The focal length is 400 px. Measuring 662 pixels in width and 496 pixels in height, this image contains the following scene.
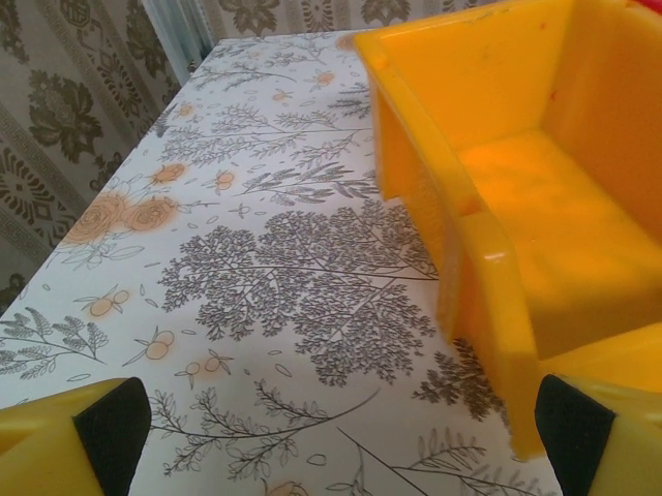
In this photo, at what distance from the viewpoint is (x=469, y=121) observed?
0.23 metres

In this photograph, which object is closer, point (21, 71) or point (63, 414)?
point (63, 414)

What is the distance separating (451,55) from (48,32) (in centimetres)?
30.3

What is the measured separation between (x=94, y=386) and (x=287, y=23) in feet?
1.38

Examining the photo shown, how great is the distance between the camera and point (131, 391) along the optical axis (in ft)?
0.29

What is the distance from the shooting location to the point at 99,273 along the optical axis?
226 millimetres

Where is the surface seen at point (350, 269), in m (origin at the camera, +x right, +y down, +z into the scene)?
(0.008, 0.010, 0.202)

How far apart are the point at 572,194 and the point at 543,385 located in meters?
0.15

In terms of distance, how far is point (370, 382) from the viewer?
164 mm

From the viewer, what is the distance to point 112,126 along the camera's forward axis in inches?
14.45

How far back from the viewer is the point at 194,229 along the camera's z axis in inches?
9.34

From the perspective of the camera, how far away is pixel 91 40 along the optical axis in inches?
13.40

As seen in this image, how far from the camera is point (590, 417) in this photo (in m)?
0.07

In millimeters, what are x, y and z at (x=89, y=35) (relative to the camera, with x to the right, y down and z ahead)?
(-208, -181, 338)

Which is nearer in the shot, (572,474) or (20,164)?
(572,474)

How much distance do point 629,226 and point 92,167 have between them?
1.280ft

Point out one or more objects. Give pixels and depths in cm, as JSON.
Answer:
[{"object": "yellow-orange open rectangular plastic bin", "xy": [486, 258], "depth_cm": 10.3}, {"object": "white floral-printed table", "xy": [258, 258], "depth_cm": 21.6}]

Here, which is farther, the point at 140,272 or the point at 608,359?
the point at 140,272
